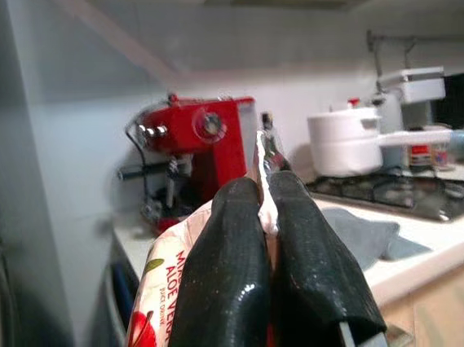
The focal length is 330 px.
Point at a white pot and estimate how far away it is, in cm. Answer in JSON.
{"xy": [347, 142], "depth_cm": 85.0}
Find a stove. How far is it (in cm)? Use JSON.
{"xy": [383, 195], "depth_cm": 73.7}
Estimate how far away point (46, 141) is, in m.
0.760
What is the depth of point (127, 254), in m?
0.638
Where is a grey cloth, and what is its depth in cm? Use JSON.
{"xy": [373, 241], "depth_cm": 48.7}
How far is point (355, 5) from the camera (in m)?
1.112
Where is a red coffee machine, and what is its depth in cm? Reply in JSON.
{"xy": [196, 131], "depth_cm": 67.0}
